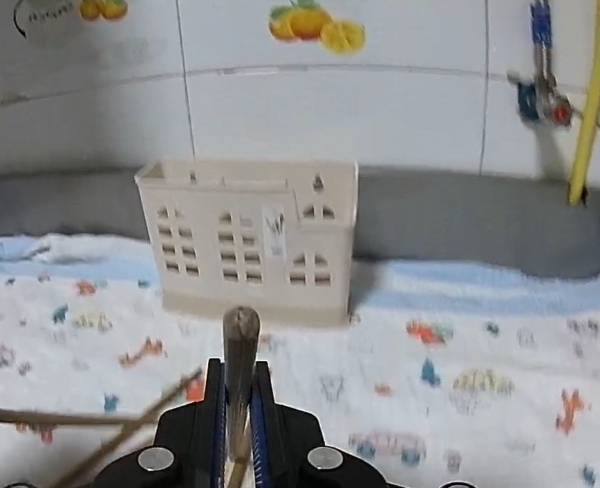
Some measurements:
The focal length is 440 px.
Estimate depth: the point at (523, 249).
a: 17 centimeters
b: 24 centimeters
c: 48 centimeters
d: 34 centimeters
c
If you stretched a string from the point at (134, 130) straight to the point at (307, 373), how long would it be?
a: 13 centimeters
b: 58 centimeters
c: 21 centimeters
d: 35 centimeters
d
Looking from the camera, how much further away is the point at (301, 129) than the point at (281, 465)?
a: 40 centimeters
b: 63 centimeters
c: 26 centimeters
a
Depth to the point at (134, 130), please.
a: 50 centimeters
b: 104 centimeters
a
